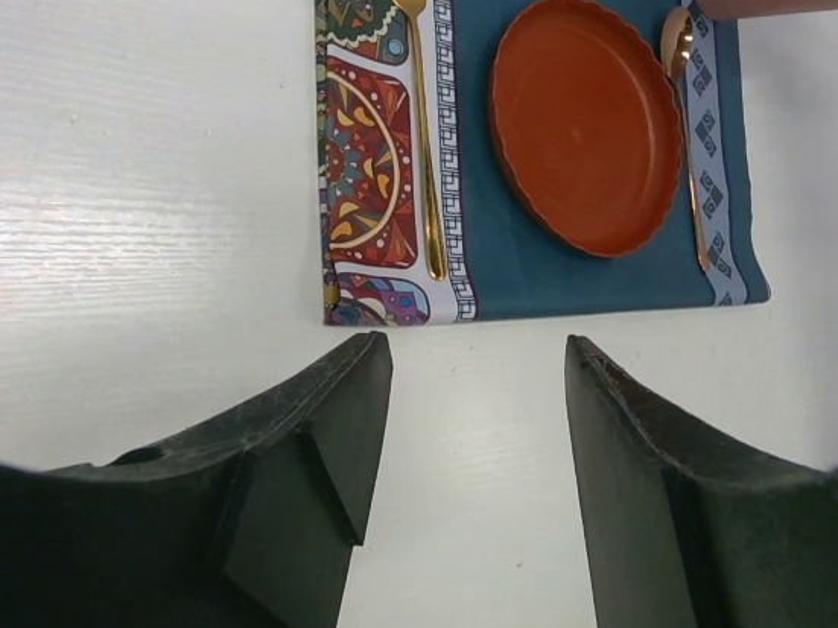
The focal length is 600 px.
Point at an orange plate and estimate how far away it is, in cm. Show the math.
Position in the image: (586, 119)
Edges: (586, 2), (586, 251)
Apparent size = 251 - 2 = 249 px
Physical size: about 17.2 cm
Distance = focal length * physical size / apparent size = 600 * 17.2 / 249 = 41.4 cm
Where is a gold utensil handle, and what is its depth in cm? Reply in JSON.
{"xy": [431, 199], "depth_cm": 33.2}
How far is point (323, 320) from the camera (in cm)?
30.0
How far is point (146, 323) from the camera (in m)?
0.254
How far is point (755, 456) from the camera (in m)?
0.074
